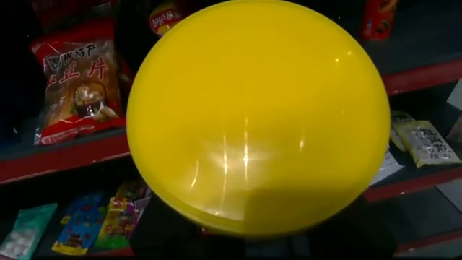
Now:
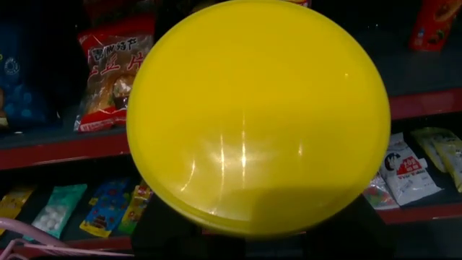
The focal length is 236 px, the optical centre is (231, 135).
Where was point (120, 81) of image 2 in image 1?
[82, 89]
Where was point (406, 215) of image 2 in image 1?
[375, 194]
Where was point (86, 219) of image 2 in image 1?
[58, 239]
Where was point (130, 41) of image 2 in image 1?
[89, 47]
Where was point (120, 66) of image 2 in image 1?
[79, 73]
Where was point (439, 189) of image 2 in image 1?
[401, 167]
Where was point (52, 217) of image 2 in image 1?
[19, 243]
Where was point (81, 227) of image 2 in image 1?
[53, 248]
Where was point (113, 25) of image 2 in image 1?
[69, 32]
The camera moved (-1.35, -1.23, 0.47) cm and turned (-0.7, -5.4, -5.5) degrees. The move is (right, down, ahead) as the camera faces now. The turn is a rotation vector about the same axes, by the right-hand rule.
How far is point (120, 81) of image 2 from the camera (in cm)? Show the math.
In image 1: (82, 89)
Lens distortion: small
Without the rotation = (82, 89) rotated by (0.7, 5.4, 5.5) degrees = (116, 76)
Parallax in y = 76 - 81 = -5 px, too small to triangulate
Depth ≈ 47.5 cm
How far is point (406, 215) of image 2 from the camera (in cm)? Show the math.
In image 1: (375, 194)
Lens distortion: small
Without the rotation = (375, 194) rotated by (0.7, 5.4, 5.5) degrees = (400, 210)
Parallax in x = 400 - 406 = -6 px, too small to triangulate
Depth ≈ 68.4 cm
